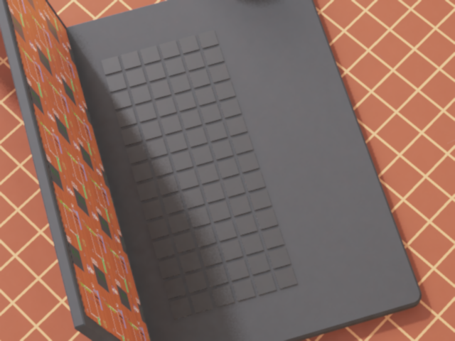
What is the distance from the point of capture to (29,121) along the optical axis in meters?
0.848

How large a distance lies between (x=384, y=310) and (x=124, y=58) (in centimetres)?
34.0

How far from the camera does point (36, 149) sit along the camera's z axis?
83.9 centimetres

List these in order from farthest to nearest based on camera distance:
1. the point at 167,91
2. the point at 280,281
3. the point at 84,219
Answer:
1. the point at 167,91
2. the point at 280,281
3. the point at 84,219

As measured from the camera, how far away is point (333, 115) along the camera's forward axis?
42.43 inches

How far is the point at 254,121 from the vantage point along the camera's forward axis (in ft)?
3.537

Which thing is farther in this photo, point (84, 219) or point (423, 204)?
point (423, 204)

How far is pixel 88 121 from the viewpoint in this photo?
1063mm

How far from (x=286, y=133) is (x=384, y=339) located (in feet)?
0.680

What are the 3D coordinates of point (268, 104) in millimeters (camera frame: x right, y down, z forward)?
(38, -62, 1084)

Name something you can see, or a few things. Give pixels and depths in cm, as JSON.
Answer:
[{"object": "laptop", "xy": [204, 172], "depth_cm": 105.9}]

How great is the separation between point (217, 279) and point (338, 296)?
0.349 ft

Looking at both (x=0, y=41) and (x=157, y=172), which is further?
(x=0, y=41)

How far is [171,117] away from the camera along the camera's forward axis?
3.546 ft

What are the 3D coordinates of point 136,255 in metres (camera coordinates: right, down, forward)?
(-0.080, 0.075, 1.032)

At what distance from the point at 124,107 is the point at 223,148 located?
0.102 m

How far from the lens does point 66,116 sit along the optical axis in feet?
3.183

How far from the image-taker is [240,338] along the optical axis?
100.0cm
